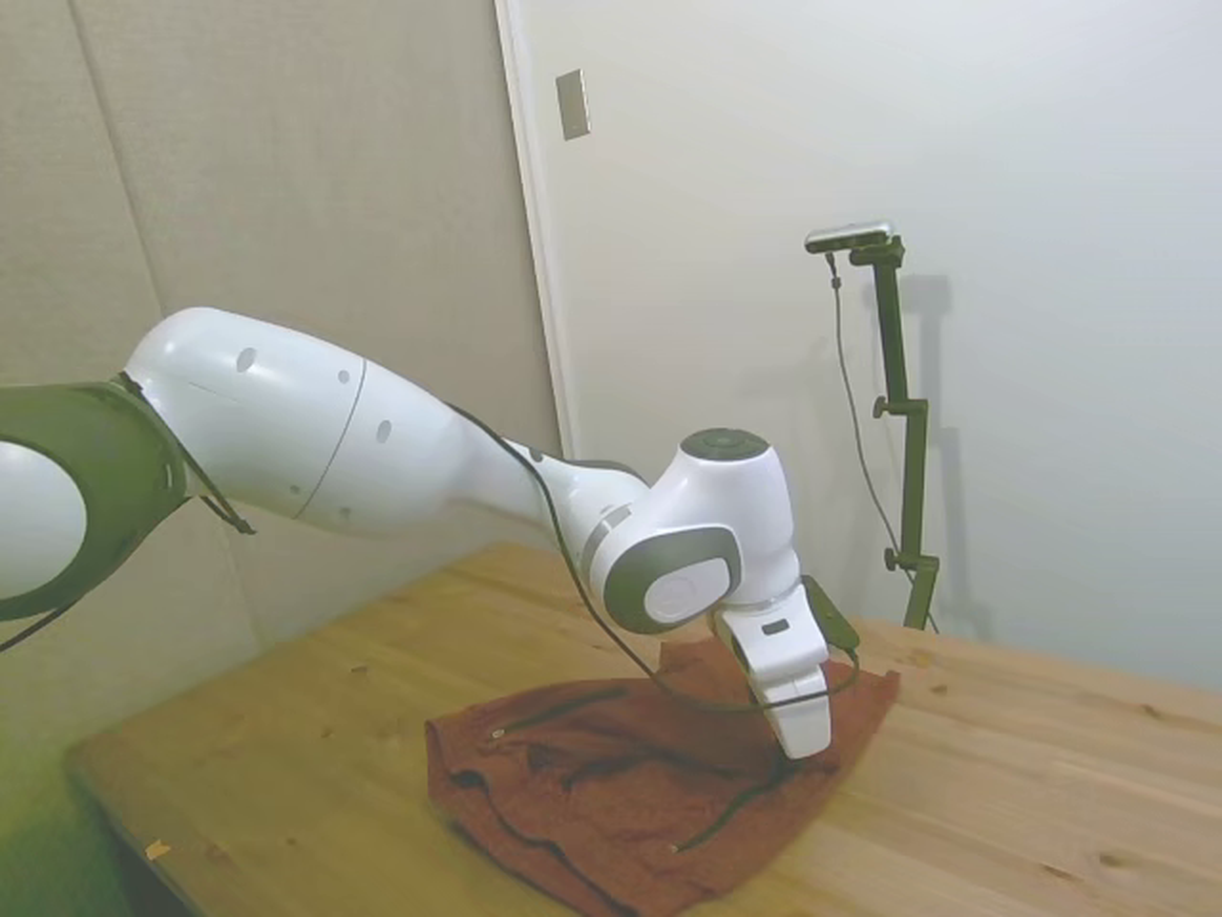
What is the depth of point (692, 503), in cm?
55.5
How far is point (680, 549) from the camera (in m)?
0.54
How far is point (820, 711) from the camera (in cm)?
58.6
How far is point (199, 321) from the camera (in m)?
0.40
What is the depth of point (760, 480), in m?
0.56
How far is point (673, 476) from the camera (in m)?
0.57
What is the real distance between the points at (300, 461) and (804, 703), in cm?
40.9
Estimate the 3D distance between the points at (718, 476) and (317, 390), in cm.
28.4
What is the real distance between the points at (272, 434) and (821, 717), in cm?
44.8
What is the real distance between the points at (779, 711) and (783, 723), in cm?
1.1
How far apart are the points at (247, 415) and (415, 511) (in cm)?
10.9
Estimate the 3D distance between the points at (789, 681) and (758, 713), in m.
0.18
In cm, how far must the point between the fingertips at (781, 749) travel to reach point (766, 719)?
3.2
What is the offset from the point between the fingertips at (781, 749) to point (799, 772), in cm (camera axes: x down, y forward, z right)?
0.8, -3.4, 0.8
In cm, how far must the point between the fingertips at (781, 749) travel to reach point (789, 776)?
3.6
